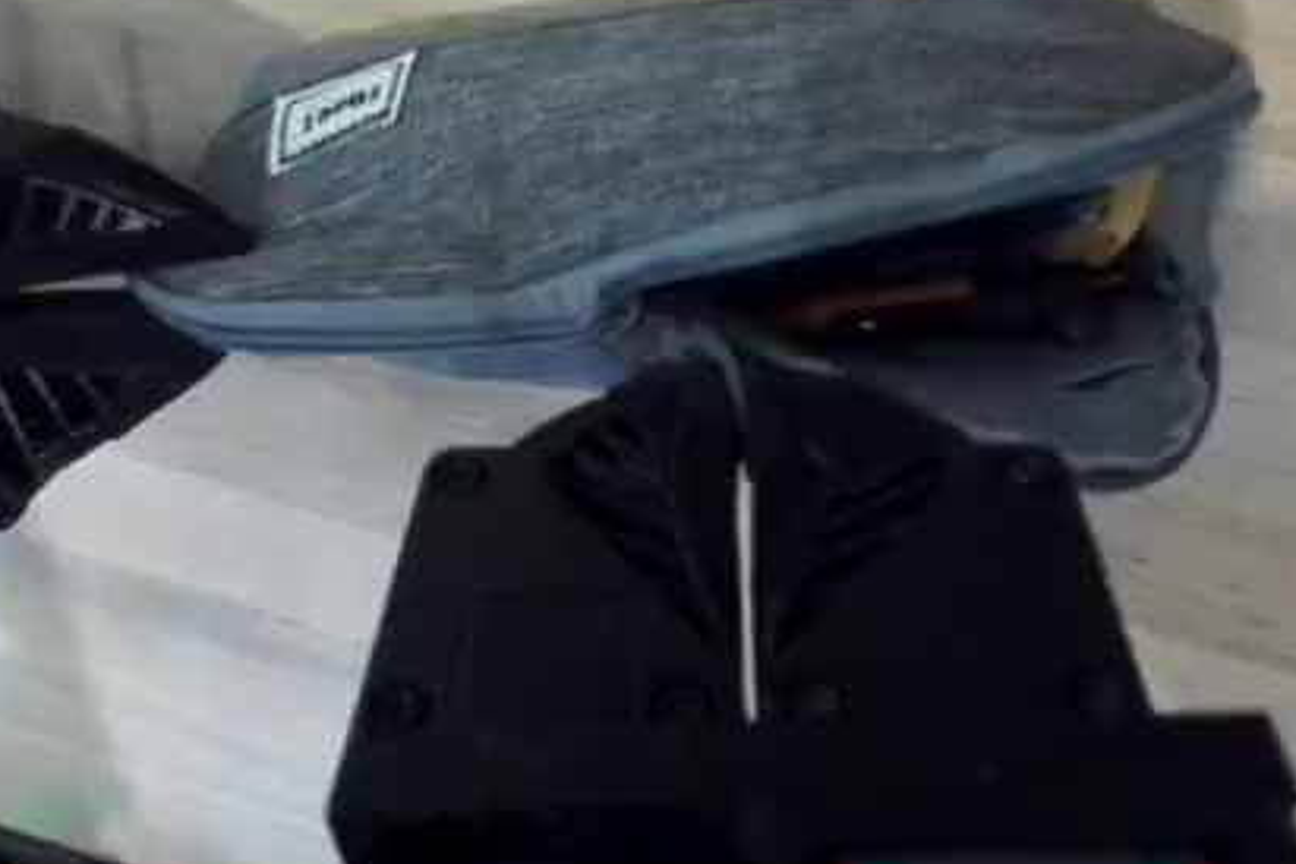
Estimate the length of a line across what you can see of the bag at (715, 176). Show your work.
Actual size ≈ 21.8 cm
Edge pixels: (242, 102), (1205, 253)
Apparent size = √((1205 − 242)² + (253 − 102)²) = 975 px
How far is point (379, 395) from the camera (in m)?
0.33
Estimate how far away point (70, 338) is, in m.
0.23
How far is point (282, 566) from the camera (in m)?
0.37
